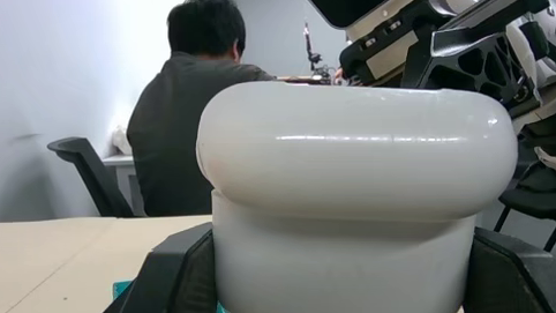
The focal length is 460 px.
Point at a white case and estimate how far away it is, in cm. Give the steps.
Position in the image: (357, 214)
Opposite edges: (212, 208), (475, 219)
Size in pixels = √((475 - 212)² + (219 - 208)²) = 263 px
True size ≈ 5.0 cm
Distance from the camera = focal length · true size / size in pixels = 460 · 5.0 / 263 = 8.7 cm
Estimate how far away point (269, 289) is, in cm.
8.6
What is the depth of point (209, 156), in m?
0.079
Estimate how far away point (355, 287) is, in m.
0.085
